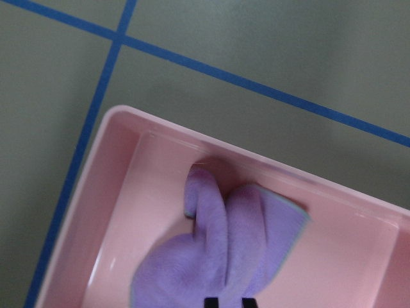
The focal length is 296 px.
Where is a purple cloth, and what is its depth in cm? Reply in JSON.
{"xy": [224, 250], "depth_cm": 25.5}
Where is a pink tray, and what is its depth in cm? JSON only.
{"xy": [161, 125], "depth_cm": 23.1}
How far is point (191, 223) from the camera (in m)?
0.32
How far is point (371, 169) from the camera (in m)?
0.33
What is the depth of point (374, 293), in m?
0.33
